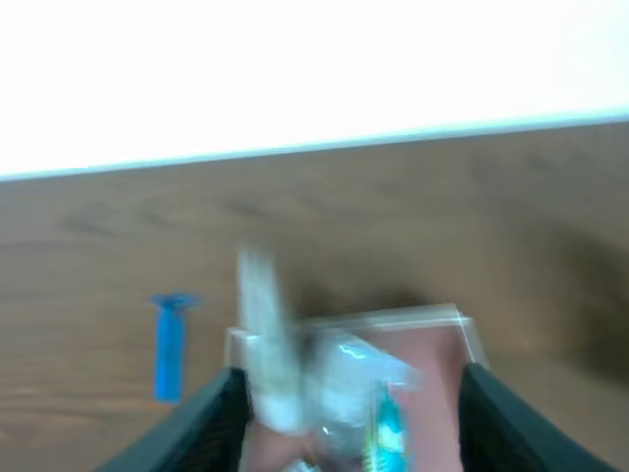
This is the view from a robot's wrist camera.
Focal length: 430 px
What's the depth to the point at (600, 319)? 44.8 cm.
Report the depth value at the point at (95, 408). 41.4 cm.
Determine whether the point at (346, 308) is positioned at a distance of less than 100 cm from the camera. Yes.
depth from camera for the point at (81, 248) 53.7 cm.
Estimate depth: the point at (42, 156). 59.0 cm.
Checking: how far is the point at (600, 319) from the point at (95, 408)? 53.0 cm.
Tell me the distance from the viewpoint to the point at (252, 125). 58.0 cm.
